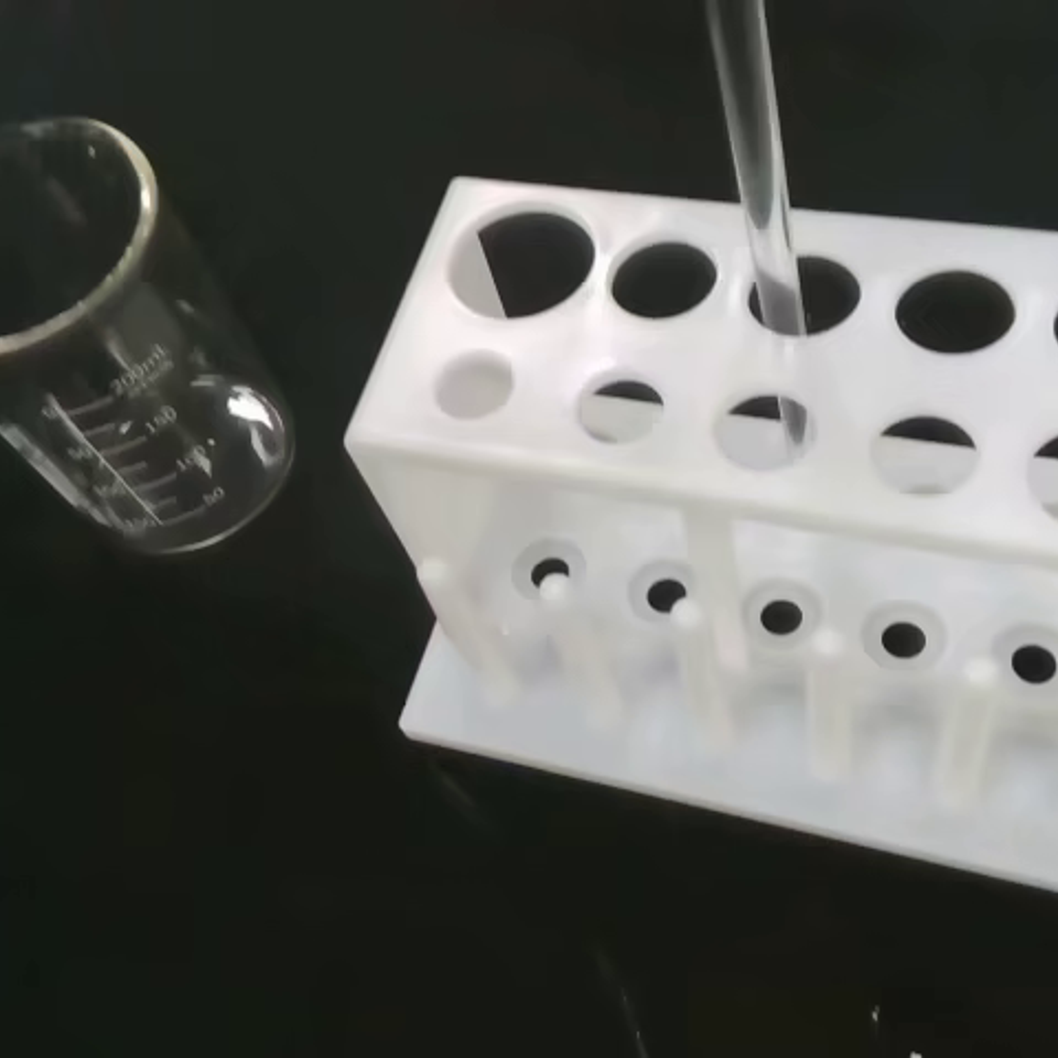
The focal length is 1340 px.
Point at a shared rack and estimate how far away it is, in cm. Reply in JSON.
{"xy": [812, 554], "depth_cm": 32.5}
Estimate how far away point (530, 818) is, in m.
0.312
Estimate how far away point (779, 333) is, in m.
0.258
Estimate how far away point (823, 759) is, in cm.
29.1
